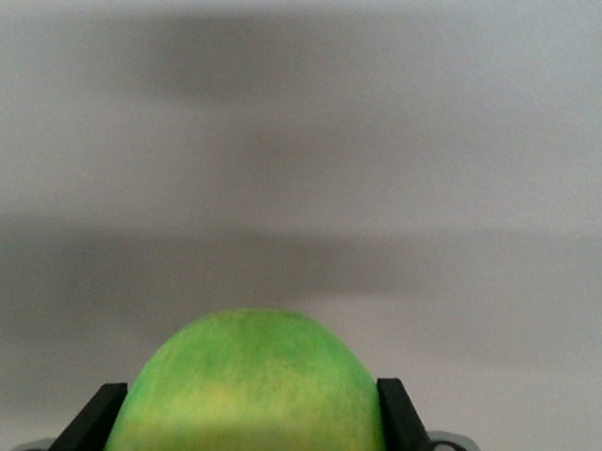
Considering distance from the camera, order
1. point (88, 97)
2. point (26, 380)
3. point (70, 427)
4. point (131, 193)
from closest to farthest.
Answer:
point (70, 427), point (88, 97), point (131, 193), point (26, 380)

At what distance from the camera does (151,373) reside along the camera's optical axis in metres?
0.128

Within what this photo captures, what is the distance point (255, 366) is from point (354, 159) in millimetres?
111

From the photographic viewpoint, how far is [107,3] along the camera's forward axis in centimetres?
18.0

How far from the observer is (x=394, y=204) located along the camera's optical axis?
0.216 m

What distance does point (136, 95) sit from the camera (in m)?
0.197

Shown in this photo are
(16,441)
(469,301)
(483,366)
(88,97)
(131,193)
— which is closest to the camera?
(88,97)

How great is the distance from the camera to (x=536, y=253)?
22.5cm

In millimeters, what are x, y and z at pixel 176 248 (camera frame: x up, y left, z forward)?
(-11, 60, 233)

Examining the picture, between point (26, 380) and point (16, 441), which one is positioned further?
point (16, 441)

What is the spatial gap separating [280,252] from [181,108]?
3.15 inches

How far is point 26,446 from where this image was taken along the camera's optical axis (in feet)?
1.012

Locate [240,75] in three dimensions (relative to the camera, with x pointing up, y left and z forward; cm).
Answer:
(6.0, 2.4, 19.1)

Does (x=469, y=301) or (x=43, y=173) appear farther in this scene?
(x=469, y=301)

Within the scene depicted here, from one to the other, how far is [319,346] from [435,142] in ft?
0.350

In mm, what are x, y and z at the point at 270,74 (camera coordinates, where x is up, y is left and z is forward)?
(60, 12, 191)

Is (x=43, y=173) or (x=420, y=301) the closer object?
(x=43, y=173)

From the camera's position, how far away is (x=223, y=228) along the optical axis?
0.742 feet

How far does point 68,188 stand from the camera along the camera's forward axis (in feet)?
0.721

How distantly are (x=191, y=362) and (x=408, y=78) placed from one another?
133mm

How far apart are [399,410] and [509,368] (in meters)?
0.157

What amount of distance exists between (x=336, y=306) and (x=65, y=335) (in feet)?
0.495

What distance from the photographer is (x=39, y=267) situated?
0.242 meters
